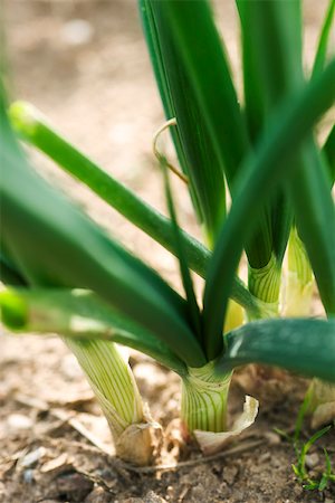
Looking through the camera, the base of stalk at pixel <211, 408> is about 19.9 in away.
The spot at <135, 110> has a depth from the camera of 32.7 in.
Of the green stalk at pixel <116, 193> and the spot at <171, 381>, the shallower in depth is the green stalk at pixel <116, 193>.
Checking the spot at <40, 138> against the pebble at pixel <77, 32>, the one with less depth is the spot at <40, 138>.
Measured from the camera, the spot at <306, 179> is 16.1 in away.
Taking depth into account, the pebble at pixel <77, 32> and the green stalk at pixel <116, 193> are 18.7 in apart.
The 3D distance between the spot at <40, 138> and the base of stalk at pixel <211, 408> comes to 5.8 in.
